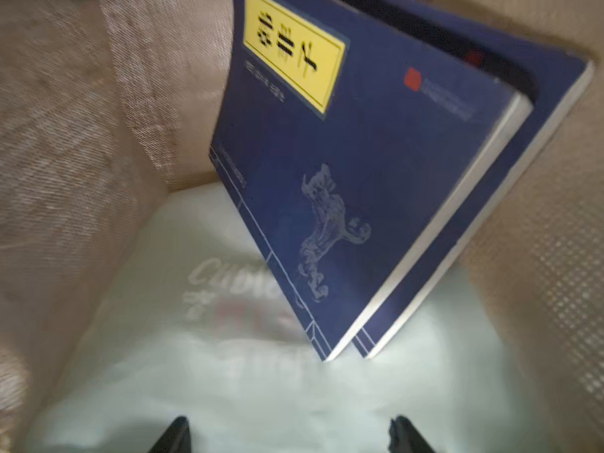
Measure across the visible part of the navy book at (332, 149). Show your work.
Real span ~ 12.5 cm
Edges: (279, 283), (384, 21)
Span in the image = sqrt((384 - 279)**2 + (283 - 21)**2) = 282 px
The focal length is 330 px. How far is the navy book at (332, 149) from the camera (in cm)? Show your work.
Distance from the camera = focal length * real span / span in the image = 330 * 12.5 / 282 = 14.6 cm
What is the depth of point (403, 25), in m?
0.126
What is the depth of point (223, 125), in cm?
22.6
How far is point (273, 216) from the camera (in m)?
0.192
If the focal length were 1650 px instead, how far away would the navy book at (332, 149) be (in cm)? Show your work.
Distance from the camera = focal length * real span / span in the image = 1650 * 12.5 / 282 = 73.1 cm
